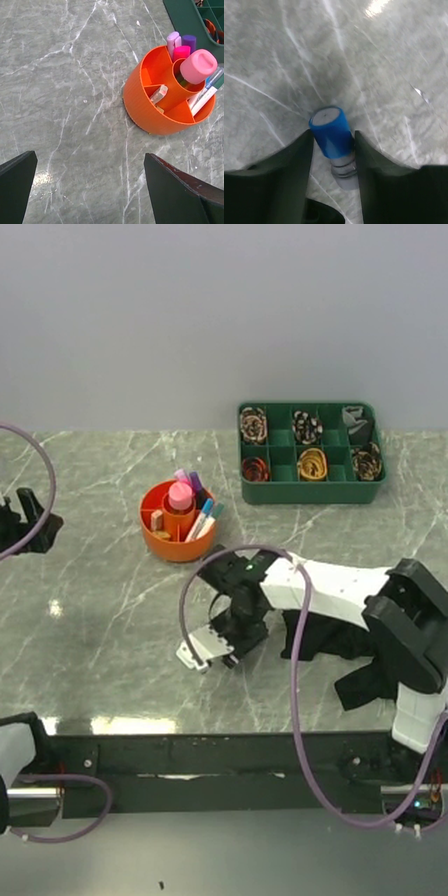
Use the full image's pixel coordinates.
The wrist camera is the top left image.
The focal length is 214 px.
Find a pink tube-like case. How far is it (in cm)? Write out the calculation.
Pixel: (198, 65)
Edges: (191, 55), (206, 78)
Span in the image = sqrt((206 - 191)^2 + (78 - 55)^2) = 27 px
Actual span ≈ 4.0 cm
Distance = focal length * actual span / span in the image = 214 * 4.0 / 27 = 31.7 cm
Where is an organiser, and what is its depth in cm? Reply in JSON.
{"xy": [164, 103], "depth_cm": 36.1}
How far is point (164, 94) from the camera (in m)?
0.332
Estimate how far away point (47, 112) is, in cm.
38.9
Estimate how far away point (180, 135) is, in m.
0.438
